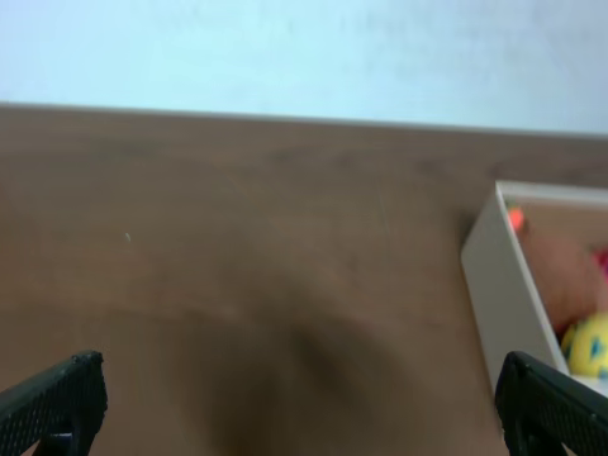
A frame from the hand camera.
Ignoring sideways offset, the brown plush at column 573, row 284 is ahead of the fingertips along the approach axis by 196 mm.
The TCP must translate sideways to align with the brown plush at column 573, row 284, by 216 mm to the right.
